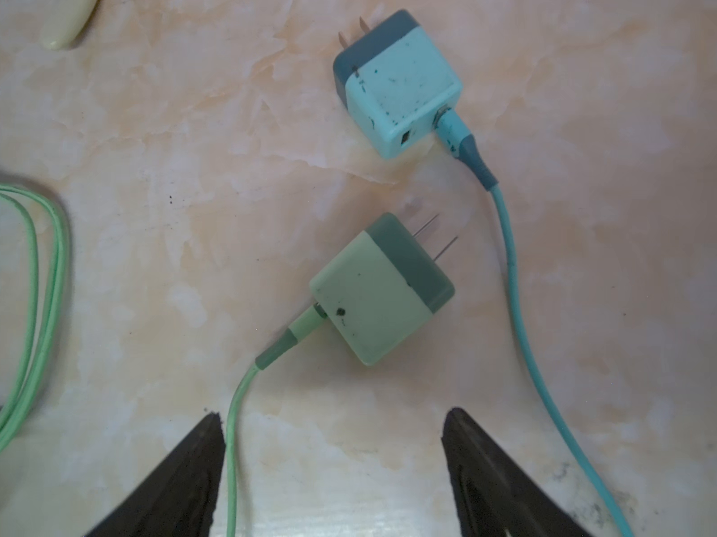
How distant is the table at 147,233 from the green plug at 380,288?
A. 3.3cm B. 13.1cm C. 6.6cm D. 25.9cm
B
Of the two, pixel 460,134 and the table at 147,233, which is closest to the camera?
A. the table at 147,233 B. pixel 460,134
B
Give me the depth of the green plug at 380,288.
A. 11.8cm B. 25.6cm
A
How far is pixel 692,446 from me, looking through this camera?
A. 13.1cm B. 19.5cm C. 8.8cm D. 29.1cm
A
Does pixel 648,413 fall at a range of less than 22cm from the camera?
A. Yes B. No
A
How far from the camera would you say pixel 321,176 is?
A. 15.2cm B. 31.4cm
A
